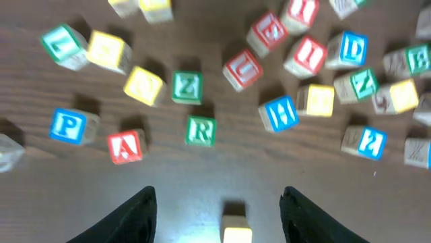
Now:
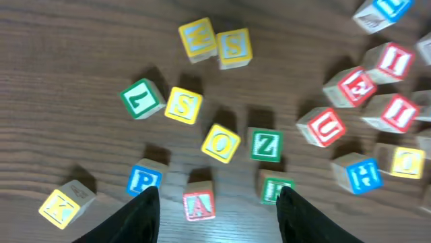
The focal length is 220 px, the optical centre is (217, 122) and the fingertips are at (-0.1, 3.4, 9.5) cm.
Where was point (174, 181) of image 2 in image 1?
[106, 131]
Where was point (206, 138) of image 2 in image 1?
[128, 80]
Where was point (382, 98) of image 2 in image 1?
[297, 44]
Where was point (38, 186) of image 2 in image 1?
out of view
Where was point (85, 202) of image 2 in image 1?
[9, 152]
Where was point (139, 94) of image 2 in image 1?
[60, 39]
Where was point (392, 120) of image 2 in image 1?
[304, 61]
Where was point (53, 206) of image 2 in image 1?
out of view
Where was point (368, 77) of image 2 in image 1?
[279, 22]
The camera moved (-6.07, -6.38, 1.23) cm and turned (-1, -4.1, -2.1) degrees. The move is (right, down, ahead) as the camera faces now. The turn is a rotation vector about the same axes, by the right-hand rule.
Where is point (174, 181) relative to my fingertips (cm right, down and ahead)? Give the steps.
Match in image 1: (106, 131)
Lens distortion: small
With the camera's turn undone = (106, 131) rotated by (1, 4.1, 2.1) degrees = (125, 123)
Parallax in y = 123 - 181 = -58 px
Pixels from centre = 123 - 122 = 1 px
Depth = (focal length * move down - pixels from centre * move ahead) / parallax = (220 * (-6.38) - 1 * 1.23) / (-58) = (-1403.6 - 1.23) / (-58) = -1404.83 / (-58) = 24.2 cm
Right of the camera = (x - centre x) * depth / focal length = (174 - 217) * 24.2 / 220 = -4.7 cm
Down from the camera = (y - centre y) * depth / focal length = (181 - 122) * 24.2 / 220 = 6.5 cm
Offset = (right, down, depth) - fingertips = (-4.7, 6.5, 24.2) - (-0.1, 3.4, 9.5) = (-4.6, 3.1, 14.7) cm
Would the fingertips close on that exact spot? no
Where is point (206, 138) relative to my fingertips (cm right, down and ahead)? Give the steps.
Match in image 1: (128, 80)
Lens distortion: small
With the camera's turn undone = (128, 80) rotated by (1, 4.1, 2.1) degrees = (147, 74)
Parallax in y = 74 - 138 = -64 px
Pixels from centre = 74 - 122 = -48 px
Depth = (focal length * move down - pixels from centre * move ahead) / parallax = (220 * (-6.38) - (-48) * 1.23) / (-64) = (-1403.6 - (-59.04)) / (-64) = -1344.56 / (-64) = 21.0 cm
Right of the camera = (x - centre x) * depth / focal length = (206 - 217) * 21.0 / 220 = -1.1 cm
Down from the camera = (y - centre y) * depth / focal length = (138 - 122) * 21.0 / 220 = 1.5 cm
Offset = (right, down, depth) - fingertips = (-1.1, 1.5, 21.0) - (-0.1, 3.4, 9.5) = (-1.0, -1.9, 11.5) cm
Would the fingertips close on that exact spot? no
